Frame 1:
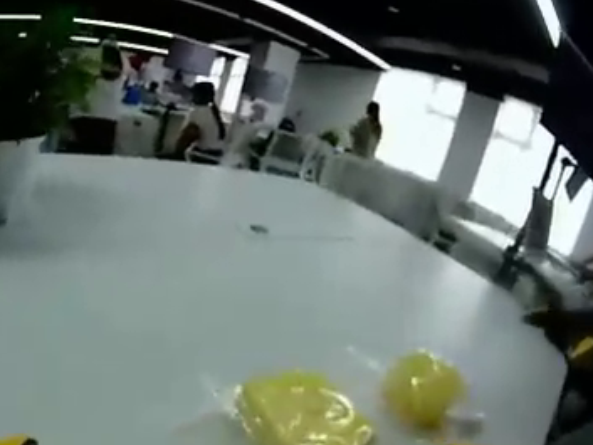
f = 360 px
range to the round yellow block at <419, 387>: 29 centimeters.
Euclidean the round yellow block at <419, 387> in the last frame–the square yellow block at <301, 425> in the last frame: 14 centimeters.
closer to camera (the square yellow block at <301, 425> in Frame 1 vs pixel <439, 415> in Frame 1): The square yellow block at <301, 425> in Frame 1.
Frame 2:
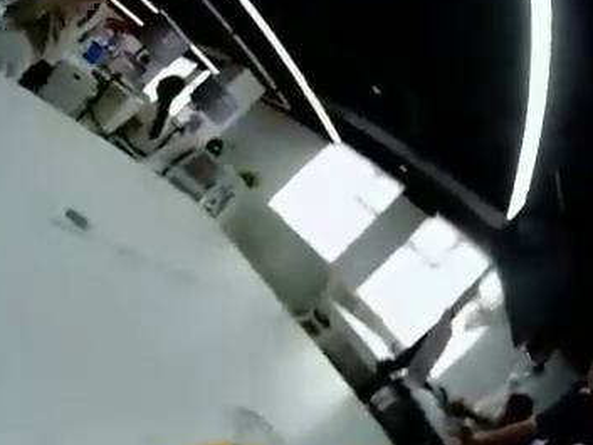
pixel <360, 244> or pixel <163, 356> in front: Pixel <163, 356>.
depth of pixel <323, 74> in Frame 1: 650 centimeters.
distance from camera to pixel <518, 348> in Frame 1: 57 centimeters.
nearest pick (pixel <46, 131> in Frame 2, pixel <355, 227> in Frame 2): Pixel <46, 131> in Frame 2.
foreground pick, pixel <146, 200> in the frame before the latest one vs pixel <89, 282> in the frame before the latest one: Pixel <89, 282> in the frame before the latest one.
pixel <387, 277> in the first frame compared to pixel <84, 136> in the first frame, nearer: Pixel <387, 277> in the first frame.
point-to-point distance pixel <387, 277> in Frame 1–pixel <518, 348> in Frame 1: 31 centimeters.
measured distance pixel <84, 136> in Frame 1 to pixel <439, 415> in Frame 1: 267 centimeters.
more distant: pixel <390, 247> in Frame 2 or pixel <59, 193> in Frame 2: Pixel <390, 247> in Frame 2.
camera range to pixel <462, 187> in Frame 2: 403 centimeters.
